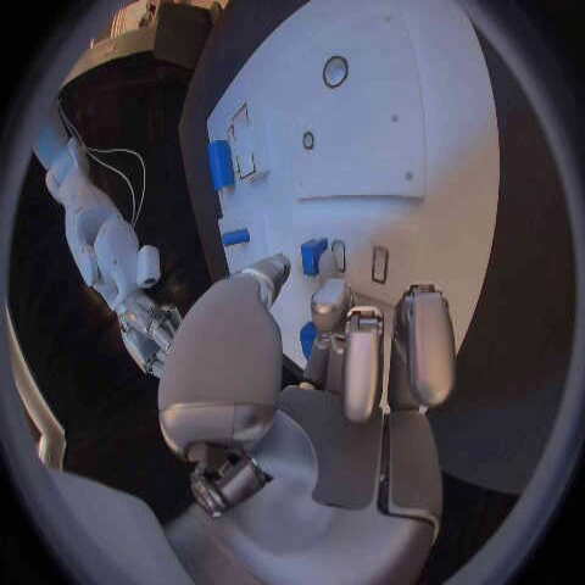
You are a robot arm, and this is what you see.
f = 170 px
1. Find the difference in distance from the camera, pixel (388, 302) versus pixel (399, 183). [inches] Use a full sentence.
Along the depth axis, pixel (388, 302) lies beyond pixel (399, 183) by 1.6 inches.
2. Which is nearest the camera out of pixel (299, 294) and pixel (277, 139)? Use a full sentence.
Of pixel (299, 294) and pixel (277, 139), the shallower in depth is pixel (277, 139).
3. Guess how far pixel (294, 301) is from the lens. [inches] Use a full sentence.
In this image, the depth of pixel (294, 301) is roughly 8.6 inches.
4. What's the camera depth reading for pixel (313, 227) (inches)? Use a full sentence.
Pixel (313, 227) has a depth from the camera of 5.7 inches.
